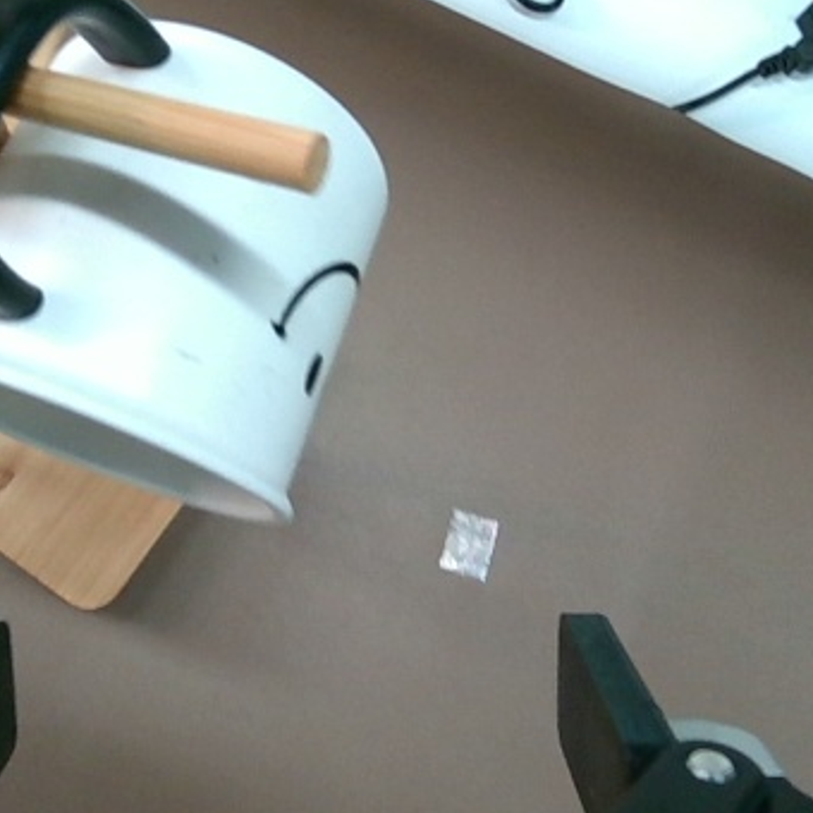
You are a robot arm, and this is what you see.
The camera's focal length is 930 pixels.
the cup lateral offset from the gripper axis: Left: 0.021 meters
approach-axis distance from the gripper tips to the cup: 0.012 meters
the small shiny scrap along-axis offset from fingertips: 0.283 meters
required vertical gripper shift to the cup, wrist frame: Up: 0.058 meters
